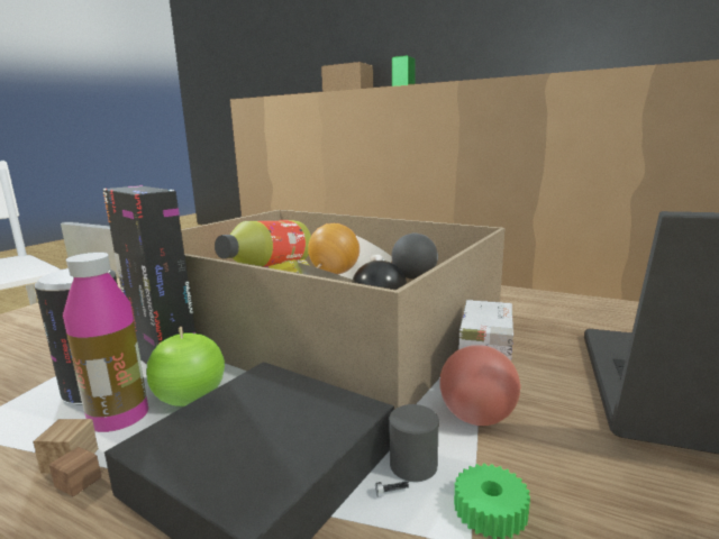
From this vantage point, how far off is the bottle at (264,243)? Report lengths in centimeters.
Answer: 58.5 cm
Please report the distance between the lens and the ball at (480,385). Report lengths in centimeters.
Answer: 35.6 cm
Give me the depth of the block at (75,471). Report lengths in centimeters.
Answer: 31.8 cm
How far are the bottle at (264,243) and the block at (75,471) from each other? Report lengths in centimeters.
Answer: 32.8 cm
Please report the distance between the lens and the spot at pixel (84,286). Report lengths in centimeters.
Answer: 36.5 cm
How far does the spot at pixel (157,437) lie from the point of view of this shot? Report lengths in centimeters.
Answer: 32.1 cm
